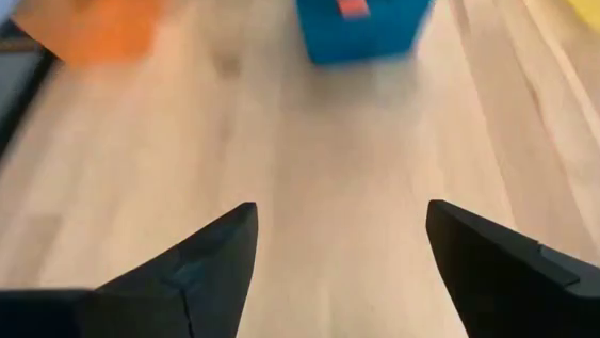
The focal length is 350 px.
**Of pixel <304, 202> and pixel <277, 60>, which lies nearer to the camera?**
I'd say pixel <304, 202>.

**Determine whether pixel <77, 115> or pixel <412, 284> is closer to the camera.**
I'd say pixel <412, 284>.

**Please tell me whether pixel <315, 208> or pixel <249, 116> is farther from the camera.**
The farther one is pixel <249, 116>.

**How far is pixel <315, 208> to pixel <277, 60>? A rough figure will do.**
Roughly 18 cm in a straight line.

